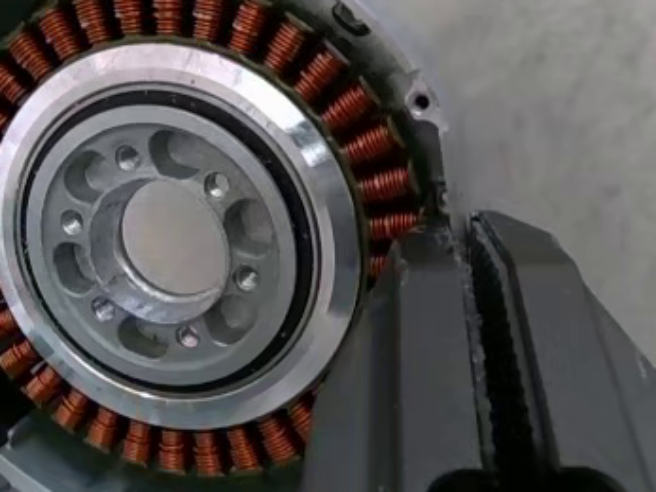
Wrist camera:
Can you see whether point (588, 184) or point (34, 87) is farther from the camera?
Point (588, 184).
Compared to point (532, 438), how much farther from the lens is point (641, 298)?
2.7 inches.
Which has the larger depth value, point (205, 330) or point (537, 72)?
Point (537, 72).
